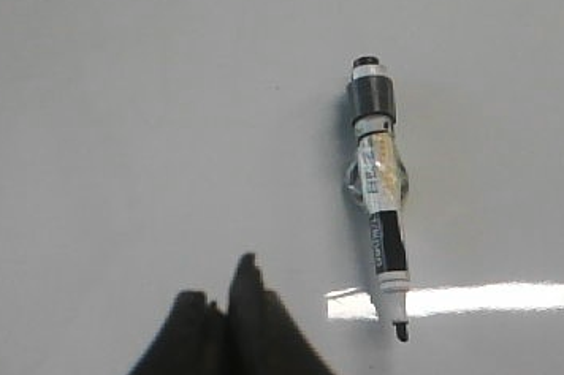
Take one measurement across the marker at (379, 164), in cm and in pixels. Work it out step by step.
Physical span ≈ 14.0 cm
Opposite edges: (365, 56), (404, 341)
Span in the image = √((404 − 365)² + (341 − 56)²) = 288 px
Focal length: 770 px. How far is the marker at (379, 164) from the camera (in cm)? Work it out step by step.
Depth = focal length × physical span / span in the image = 770 × 14.0 / 288 = 37.4 cm
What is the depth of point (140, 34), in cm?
42.2
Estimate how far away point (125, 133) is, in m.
0.41
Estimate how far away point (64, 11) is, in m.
0.43
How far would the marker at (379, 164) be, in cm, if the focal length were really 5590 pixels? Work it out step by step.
Depth = focal length × physical span / span in the image = 5590 × 14.0 / 288 = 271.7 cm
